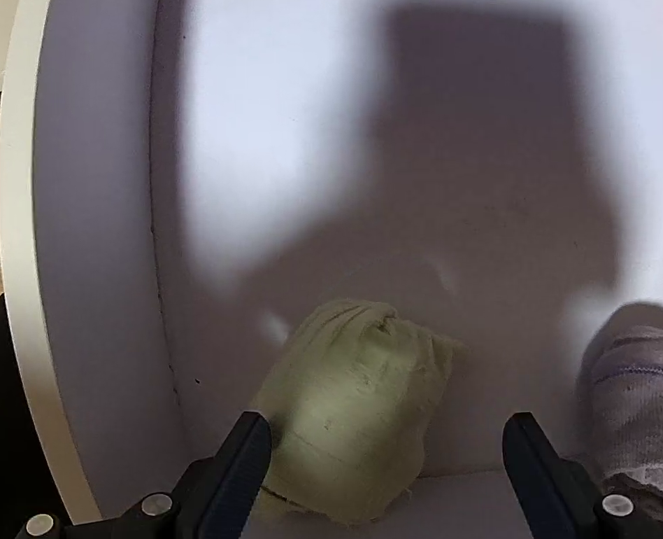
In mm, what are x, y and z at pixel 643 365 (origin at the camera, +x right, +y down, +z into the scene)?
(136, 40, 149)

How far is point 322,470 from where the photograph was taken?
0.13 metres

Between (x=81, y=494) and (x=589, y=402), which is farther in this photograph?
(x=589, y=402)

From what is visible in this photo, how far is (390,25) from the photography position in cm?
15.8

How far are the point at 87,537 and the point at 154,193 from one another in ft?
0.47

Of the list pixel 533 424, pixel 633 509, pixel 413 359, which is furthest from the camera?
pixel 413 359

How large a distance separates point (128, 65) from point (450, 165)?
0.14 meters

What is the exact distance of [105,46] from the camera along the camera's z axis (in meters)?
0.13

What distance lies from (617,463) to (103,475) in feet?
0.65

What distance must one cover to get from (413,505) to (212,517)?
0.417ft

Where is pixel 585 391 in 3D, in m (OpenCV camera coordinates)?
(0.121, 0.058, 0.174)

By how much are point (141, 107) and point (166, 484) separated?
16.3cm

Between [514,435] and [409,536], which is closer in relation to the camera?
[514,435]

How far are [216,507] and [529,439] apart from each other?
2.81 inches

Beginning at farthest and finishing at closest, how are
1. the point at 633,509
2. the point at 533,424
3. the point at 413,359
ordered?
the point at 413,359
the point at 533,424
the point at 633,509

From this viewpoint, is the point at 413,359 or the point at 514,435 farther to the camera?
the point at 413,359

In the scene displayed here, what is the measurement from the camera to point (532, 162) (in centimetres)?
16.2

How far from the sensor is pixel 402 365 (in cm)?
14.0

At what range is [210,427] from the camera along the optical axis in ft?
0.62

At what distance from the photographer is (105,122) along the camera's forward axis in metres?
0.14

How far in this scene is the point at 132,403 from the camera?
0.491ft

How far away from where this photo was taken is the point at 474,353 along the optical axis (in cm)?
17.3

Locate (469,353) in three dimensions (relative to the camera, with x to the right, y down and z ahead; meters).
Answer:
(0.058, 0.035, 0.173)
